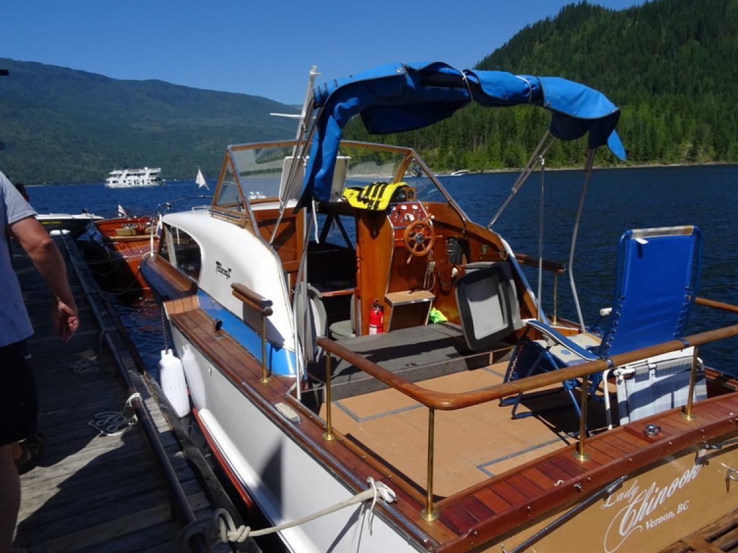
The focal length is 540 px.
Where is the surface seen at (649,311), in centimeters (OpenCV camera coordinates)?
(178, 22, 339)

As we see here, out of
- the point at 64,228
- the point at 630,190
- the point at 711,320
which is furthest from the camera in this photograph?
the point at 630,190

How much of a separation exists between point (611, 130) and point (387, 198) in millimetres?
2032

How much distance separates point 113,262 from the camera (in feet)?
51.7

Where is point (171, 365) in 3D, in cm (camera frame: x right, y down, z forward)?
(-211, 95, 578)

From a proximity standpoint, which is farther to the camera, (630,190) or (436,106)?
(630,190)

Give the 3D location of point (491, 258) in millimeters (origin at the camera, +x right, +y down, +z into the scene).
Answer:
(1227, -177, 5357)

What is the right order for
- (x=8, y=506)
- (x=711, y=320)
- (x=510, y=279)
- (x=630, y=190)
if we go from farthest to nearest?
(x=630, y=190) > (x=711, y=320) > (x=510, y=279) > (x=8, y=506)

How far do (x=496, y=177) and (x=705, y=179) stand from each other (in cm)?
2257

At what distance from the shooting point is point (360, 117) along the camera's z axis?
3.99 metres

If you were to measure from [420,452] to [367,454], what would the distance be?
77cm

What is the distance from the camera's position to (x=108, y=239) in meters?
16.9

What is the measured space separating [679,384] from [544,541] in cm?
162

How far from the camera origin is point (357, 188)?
5707mm

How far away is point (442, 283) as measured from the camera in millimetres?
5753

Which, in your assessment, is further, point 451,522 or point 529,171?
point 529,171

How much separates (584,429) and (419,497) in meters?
0.94

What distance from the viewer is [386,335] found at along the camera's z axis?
543cm

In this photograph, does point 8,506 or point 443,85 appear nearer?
point 8,506

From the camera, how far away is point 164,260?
8.19 m

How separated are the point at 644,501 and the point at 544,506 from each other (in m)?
0.83

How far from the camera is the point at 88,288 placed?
36.1 ft

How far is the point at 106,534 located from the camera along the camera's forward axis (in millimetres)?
3238
